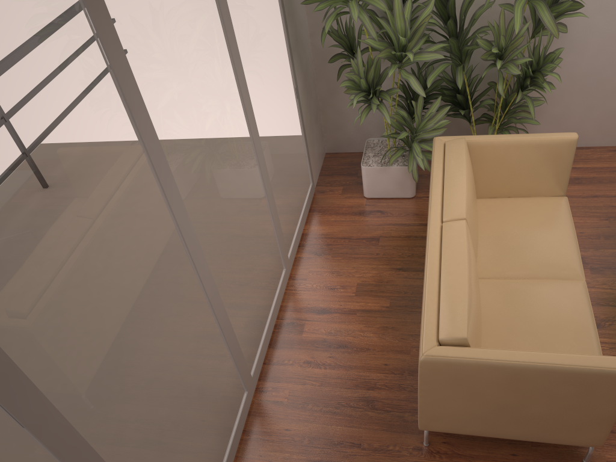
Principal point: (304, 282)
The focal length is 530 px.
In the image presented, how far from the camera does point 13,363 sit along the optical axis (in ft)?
4.51

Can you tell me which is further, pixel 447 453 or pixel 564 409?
pixel 447 453

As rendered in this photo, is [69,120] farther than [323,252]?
No

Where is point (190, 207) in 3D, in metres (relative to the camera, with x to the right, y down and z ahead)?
(-0.50, -0.33, 2.33)

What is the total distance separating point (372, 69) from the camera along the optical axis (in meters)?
3.52

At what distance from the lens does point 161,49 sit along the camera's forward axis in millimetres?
2043

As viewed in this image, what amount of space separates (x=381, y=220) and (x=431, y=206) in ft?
4.00

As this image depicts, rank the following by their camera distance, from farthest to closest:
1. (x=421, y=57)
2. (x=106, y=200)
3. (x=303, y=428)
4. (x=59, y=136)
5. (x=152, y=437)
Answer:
(x=421, y=57) > (x=303, y=428) > (x=152, y=437) > (x=106, y=200) > (x=59, y=136)

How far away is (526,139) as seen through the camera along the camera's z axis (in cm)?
329

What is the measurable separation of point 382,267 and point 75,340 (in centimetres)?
256

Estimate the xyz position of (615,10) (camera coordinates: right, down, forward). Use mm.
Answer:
(2159, -1887, 3684)

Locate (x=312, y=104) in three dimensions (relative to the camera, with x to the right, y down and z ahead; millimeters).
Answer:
(71, -1478, 4419)

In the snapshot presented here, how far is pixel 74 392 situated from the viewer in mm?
1622

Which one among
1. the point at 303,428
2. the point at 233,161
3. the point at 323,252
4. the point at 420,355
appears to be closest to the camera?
the point at 420,355

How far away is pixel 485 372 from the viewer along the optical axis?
227 cm

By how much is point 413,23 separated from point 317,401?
269cm

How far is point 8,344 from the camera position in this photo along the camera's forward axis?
137 centimetres

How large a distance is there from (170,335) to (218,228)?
2.17ft

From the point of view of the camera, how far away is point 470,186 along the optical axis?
9.97ft

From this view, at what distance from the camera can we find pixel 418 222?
4.10 metres

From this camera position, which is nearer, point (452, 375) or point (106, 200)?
point (106, 200)

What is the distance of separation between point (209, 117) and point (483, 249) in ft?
5.91

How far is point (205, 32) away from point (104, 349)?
4.98 feet
